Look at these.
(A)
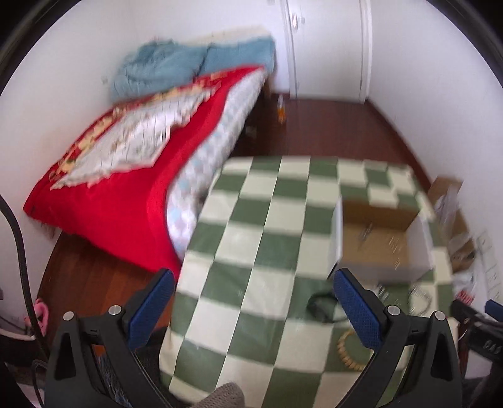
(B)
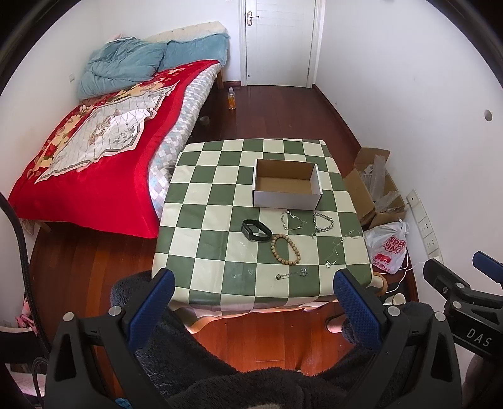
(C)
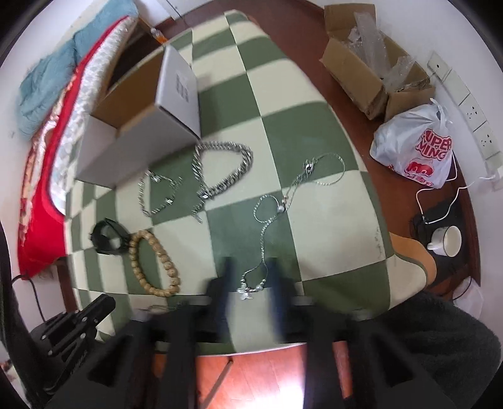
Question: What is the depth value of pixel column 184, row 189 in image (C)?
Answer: I'd estimate 200 mm.

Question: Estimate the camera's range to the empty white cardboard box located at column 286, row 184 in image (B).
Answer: Maybe 586 mm.

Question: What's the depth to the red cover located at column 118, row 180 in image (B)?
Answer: 564 mm, roughly.

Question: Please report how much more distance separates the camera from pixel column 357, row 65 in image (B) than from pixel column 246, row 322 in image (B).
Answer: My estimate is 279 mm.

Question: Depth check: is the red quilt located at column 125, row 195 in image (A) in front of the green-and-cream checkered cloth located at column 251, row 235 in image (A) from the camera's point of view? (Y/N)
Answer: N

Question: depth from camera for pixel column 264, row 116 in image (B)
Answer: Pixel column 264, row 116 in image (B) sits about 1651 mm away.

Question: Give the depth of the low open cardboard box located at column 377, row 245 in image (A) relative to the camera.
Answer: It's 317 mm away.

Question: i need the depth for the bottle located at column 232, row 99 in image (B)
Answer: The camera is 1649 mm from the bottle located at column 232, row 99 in image (B).

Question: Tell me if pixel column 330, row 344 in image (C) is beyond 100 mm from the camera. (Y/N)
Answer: N

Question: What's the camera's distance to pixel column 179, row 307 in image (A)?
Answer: Roughly 300 mm.

